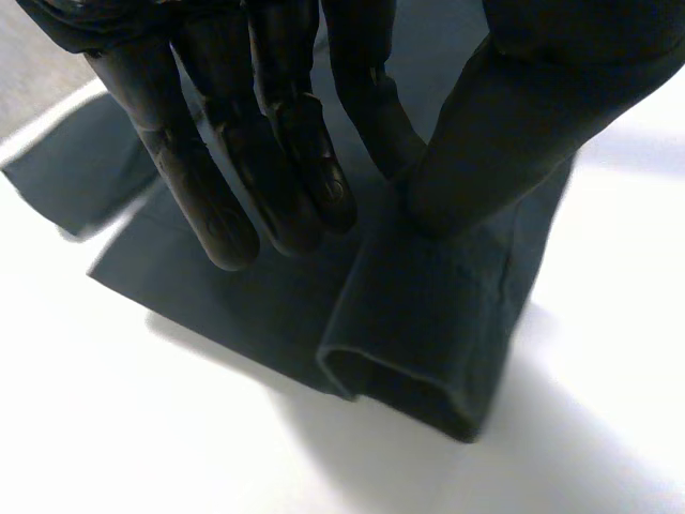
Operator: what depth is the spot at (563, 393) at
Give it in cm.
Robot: 25.6 cm
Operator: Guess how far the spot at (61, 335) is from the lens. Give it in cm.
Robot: 34.5 cm
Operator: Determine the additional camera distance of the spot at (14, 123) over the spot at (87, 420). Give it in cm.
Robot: 34.4 cm
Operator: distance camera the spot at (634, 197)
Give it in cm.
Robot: 33.2 cm
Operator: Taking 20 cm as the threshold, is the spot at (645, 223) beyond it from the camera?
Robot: yes
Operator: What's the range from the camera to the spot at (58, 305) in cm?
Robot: 36.3 cm
